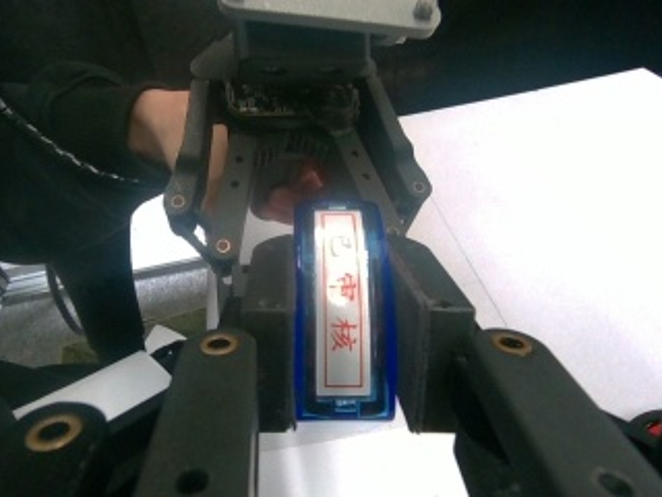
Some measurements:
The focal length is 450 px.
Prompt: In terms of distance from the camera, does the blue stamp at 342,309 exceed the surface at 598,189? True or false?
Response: false

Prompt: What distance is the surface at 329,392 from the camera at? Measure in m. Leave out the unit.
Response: 0.088

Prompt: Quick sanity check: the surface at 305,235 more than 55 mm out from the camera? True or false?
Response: true

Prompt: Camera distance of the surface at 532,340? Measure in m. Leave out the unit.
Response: 0.073

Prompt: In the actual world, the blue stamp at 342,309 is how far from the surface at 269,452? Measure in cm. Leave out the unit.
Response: 19.4

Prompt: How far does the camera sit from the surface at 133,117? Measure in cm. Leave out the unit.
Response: 24.4

